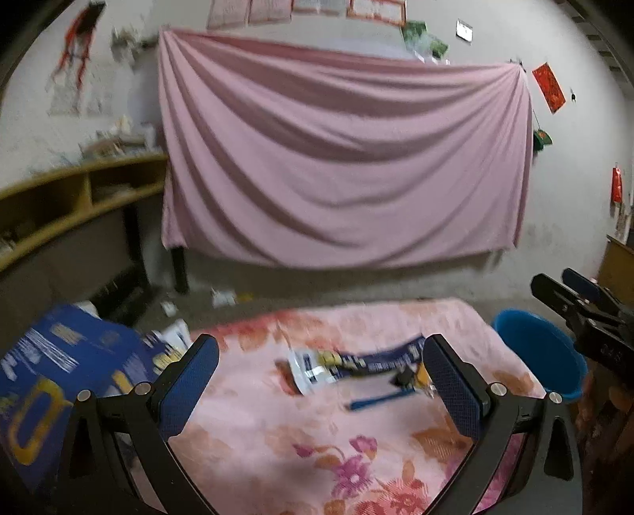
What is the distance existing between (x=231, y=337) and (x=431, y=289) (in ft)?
4.055

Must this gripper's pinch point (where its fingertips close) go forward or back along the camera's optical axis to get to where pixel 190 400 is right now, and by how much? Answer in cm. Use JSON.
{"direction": "back", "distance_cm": 5.6}

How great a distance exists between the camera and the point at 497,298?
4.286 ft

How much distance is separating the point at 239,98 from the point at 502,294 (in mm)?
1855

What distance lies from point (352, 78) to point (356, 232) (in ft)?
2.162

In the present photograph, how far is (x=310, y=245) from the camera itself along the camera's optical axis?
0.999 m

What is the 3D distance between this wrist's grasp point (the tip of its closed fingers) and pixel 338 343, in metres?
0.144

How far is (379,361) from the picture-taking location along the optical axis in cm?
21.9

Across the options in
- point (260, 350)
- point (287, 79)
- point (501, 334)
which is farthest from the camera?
point (287, 79)

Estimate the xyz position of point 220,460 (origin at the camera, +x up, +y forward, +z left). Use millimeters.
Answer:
(-133, 117, 67)

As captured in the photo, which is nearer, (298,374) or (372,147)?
(298,374)

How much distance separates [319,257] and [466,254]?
32.76 inches

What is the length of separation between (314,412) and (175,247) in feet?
3.711

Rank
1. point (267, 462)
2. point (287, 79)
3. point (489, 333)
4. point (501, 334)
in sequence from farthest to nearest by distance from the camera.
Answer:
point (287, 79) → point (501, 334) → point (489, 333) → point (267, 462)

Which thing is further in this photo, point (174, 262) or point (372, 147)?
point (174, 262)

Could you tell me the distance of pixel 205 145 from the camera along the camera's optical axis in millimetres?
797

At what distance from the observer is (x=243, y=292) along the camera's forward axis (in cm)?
120.3

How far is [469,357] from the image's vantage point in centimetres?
24.3

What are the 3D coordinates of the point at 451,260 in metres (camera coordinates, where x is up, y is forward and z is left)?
(0.038, 1.178, -0.722)

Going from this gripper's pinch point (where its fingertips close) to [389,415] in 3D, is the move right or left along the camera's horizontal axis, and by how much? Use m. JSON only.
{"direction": "right", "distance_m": 0.061}

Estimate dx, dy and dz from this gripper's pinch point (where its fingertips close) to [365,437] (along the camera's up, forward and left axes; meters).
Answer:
(-0.095, 0.019, -0.036)

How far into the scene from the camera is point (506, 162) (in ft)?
2.871

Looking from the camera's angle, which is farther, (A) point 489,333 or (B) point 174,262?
(B) point 174,262

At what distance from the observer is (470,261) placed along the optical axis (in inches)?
46.62

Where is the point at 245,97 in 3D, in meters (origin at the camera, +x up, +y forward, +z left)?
(0.668, 0.758, 0.286)

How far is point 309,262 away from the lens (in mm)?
1020

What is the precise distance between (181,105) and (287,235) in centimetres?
73.2
